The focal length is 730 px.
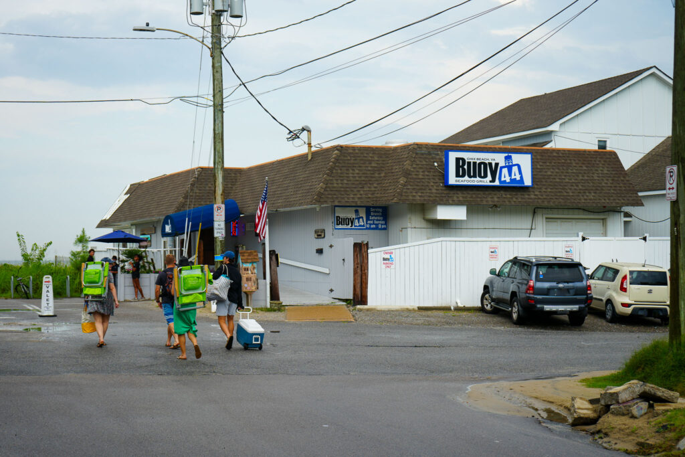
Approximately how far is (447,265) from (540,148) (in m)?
6.94

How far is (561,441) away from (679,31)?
18.2 ft

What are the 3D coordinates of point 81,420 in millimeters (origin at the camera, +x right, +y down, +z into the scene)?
(-2833, 2082, 7906)

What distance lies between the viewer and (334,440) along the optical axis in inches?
286

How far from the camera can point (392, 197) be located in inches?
914

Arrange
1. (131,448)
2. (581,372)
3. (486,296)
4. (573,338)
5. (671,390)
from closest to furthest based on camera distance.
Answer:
(131,448)
(671,390)
(581,372)
(573,338)
(486,296)

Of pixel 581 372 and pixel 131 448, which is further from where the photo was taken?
pixel 581 372

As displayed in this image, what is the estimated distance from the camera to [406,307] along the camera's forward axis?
72.2 ft

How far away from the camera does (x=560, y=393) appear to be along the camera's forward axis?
9969mm

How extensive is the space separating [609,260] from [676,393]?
16.2 m

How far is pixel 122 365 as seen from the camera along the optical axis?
1177 centimetres

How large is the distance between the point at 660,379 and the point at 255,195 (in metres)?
21.1

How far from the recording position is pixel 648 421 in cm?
783

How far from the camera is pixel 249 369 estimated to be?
11.8 m

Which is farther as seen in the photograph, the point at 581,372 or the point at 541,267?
the point at 541,267

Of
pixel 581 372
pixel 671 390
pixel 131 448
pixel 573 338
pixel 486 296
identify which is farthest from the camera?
pixel 486 296

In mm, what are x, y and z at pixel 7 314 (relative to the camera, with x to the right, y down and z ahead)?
(-9478, 2443, 20641)

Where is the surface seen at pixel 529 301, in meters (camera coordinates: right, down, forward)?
(4.75, 1.85, 18.53)

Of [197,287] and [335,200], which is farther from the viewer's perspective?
[335,200]

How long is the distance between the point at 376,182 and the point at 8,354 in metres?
14.3

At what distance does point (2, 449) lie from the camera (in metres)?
6.67

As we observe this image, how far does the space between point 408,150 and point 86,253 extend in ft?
60.4

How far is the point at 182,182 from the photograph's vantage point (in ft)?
105
